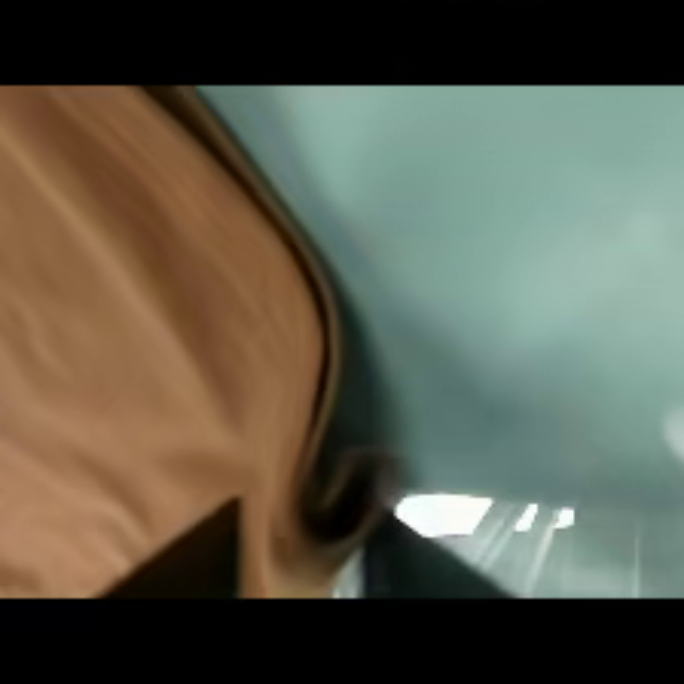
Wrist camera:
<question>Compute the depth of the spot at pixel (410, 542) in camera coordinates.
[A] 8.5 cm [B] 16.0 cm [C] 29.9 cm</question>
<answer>B</answer>
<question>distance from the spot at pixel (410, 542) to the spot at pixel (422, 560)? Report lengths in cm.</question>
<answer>1.0 cm</answer>
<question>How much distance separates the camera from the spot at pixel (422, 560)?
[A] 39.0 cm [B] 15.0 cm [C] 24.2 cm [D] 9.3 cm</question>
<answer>B</answer>
